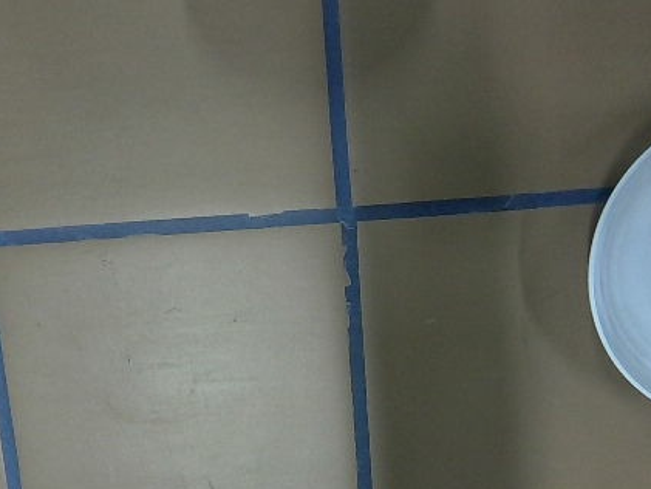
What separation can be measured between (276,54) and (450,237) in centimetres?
16.0

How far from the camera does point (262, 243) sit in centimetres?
46.7

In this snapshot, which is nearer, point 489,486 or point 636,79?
point 636,79

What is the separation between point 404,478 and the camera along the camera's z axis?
48.5 centimetres

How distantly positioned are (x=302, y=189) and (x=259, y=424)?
16.1cm

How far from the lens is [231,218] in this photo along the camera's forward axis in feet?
1.527

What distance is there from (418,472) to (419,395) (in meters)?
0.055

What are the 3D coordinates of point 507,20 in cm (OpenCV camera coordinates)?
(11.2, -13.7, 45.1)

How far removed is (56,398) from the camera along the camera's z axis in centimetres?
48.0

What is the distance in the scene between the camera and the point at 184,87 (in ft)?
1.496

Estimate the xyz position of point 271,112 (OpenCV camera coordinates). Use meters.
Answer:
(-0.034, -0.083, 0.457)

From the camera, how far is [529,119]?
458 millimetres

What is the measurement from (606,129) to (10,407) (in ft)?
1.420

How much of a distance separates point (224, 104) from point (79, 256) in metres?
0.137

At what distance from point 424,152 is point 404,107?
0.101ft

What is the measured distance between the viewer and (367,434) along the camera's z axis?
1.579ft

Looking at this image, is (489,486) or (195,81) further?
(489,486)

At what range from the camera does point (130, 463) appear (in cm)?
48.5

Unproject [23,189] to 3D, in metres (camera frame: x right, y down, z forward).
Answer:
(-0.194, -0.035, 0.464)

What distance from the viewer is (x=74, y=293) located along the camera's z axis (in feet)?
1.547
